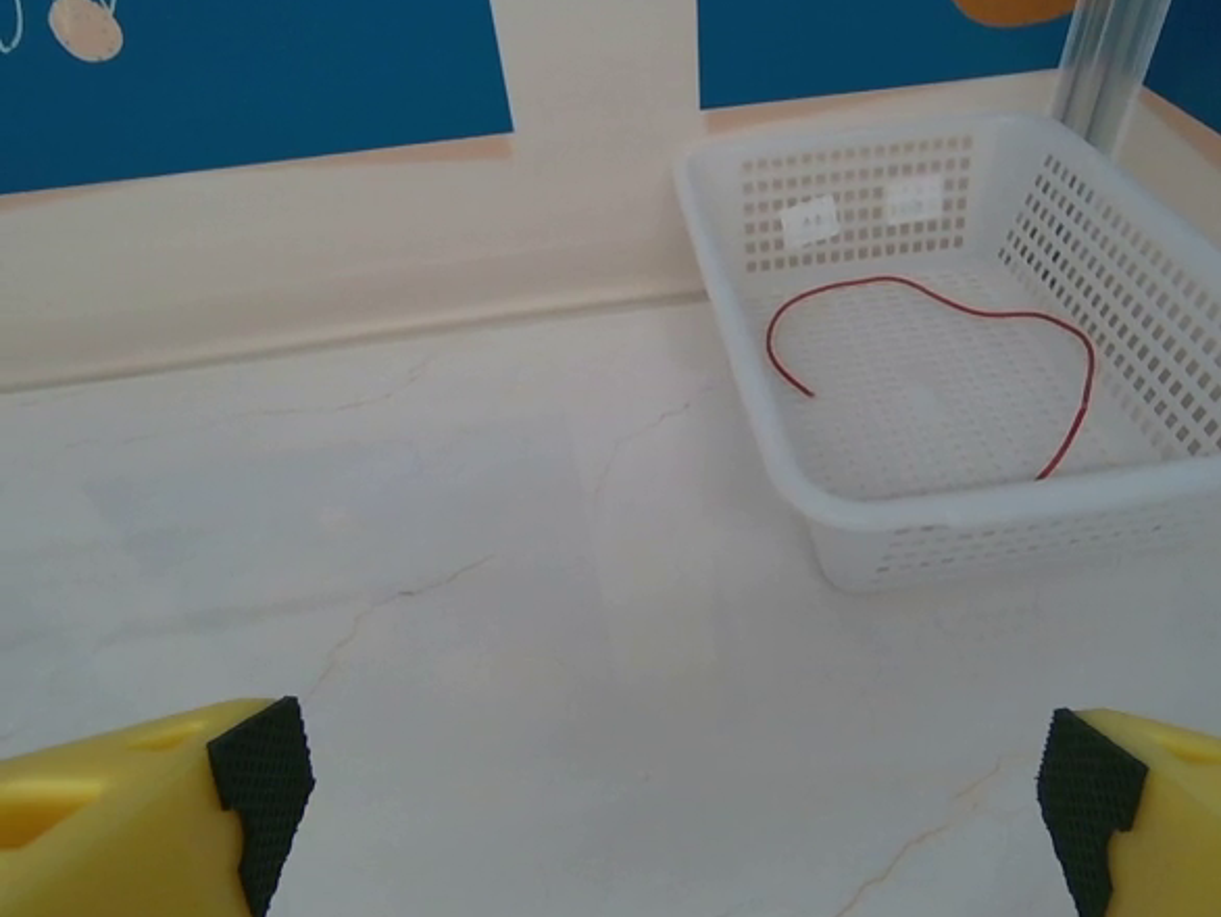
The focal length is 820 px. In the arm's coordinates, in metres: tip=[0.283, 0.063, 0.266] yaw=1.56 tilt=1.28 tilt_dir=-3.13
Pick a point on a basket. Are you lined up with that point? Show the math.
Basket: at (942, 409)
Going straight down, the gripper lands: below the picture
Error right in the picture ≈ 0.150 m
Error up in the picture ≈ 0.335 m
Picture right, in the arm's axes = (cos(yaw), sin(yaw)) = (cos(1.56), sin(1.56)) = (0.011, 1.000)
Picture up, in the arm's axes = (-sin(yaw), cos(yaw)) = (-1.000, 0.011)
Move = error right · picture right + error up · picture up = 0.150 · (0.011, 1.000) + 0.335 · (-1.000, 0.011) = (-0.333, 0.154) m
New position = tip + move = (0.283, 0.063) + (-0.333, 0.154) = (-0.050, 0.217) m
Distance to move = √((-0.333)² + 0.154²) = 0.367 m
Lined up (within 0.02 m)? 0.367 ≥ 0.02, so no
